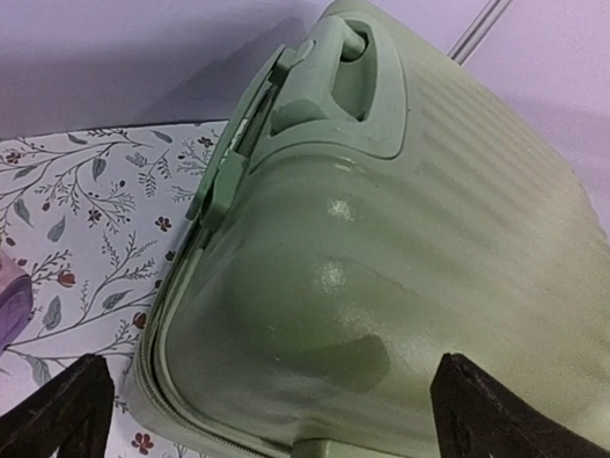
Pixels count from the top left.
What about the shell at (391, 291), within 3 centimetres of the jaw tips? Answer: No.
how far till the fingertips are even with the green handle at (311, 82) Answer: 14 centimetres.
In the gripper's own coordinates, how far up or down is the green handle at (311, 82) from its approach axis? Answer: 5 centimetres up.
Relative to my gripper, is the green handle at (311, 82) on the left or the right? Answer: Right.
